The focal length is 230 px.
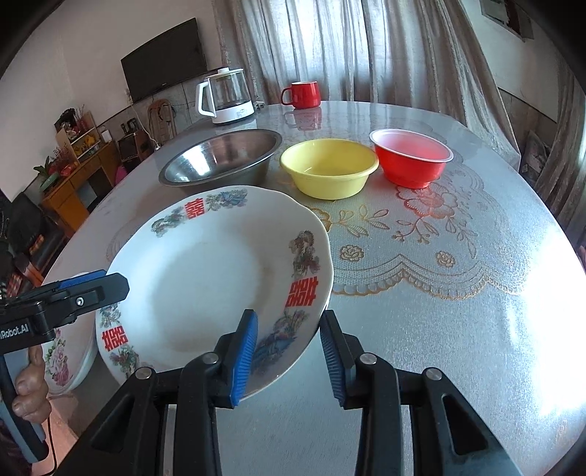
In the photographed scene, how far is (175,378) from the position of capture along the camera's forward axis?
6.7 centimetres

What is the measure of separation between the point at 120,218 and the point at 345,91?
5.523 feet

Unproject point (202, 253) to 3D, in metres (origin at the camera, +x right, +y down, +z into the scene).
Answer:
(-0.076, -0.001, 0.192)

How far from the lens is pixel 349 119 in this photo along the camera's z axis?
449 mm

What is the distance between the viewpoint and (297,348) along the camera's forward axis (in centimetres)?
10.3

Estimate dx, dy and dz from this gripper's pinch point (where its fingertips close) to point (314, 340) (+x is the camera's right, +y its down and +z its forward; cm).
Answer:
(1.6, 2.0, 1.3)

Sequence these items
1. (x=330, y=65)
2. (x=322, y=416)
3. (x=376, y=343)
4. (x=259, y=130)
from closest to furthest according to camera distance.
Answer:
(x=322, y=416)
(x=376, y=343)
(x=259, y=130)
(x=330, y=65)

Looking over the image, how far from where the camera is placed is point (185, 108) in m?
1.619

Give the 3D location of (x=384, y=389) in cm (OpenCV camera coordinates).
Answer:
(3.0, 4.2, 5.7)

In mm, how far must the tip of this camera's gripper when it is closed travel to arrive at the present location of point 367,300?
65

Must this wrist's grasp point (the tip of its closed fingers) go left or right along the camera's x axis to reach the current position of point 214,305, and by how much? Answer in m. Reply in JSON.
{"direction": "left", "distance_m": 0.056}

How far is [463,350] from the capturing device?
11.6cm

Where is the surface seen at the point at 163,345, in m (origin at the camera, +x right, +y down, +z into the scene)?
(-0.090, 0.065, 0.135)

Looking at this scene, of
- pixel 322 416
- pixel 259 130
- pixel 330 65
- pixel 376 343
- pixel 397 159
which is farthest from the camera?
pixel 330 65

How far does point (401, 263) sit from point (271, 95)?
1811mm

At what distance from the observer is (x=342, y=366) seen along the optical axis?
7.2 cm

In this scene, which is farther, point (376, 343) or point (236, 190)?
point (236, 190)

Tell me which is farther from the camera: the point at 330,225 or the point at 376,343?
the point at 330,225

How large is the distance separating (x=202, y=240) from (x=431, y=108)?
1697 mm

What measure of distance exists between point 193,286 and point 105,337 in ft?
0.284

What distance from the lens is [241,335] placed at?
0.296 feet

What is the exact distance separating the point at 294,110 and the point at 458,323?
0.653 m

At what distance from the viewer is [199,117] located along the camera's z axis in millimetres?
1697

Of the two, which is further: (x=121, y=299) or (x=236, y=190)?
(x=236, y=190)

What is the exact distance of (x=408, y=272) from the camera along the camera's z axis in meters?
0.168

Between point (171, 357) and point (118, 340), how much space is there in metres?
0.043

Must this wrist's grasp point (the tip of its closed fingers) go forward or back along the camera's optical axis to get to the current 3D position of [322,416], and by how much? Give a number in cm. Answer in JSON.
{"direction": "back", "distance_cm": 2.0}
